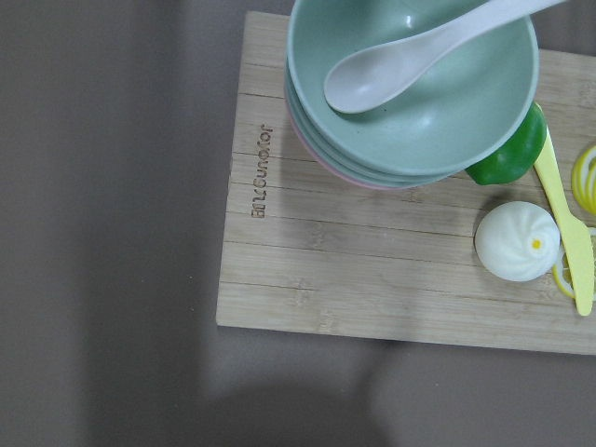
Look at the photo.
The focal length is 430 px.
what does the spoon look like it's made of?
it looks like it's made of white plastic or ceramic.
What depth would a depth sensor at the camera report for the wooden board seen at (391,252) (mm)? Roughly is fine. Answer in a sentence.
From where the picture was taken, the wooden board seen at (391,252) is about 333 mm away.
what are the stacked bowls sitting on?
a light wooden board
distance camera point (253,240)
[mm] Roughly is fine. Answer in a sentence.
Seen from the camera, point (253,240) lies at a depth of 326 mm.
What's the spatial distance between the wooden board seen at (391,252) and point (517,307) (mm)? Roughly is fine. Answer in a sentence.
Measured in 3D, the distance from the wooden board seen at (391,252) to point (517,307) is 111 mm.
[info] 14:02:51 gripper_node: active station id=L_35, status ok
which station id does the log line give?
the log gives the station id as L_35.
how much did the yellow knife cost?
can't tell from a photo
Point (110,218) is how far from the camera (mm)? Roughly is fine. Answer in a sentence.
Measured from the camera, point (110,218) is 335 mm away.
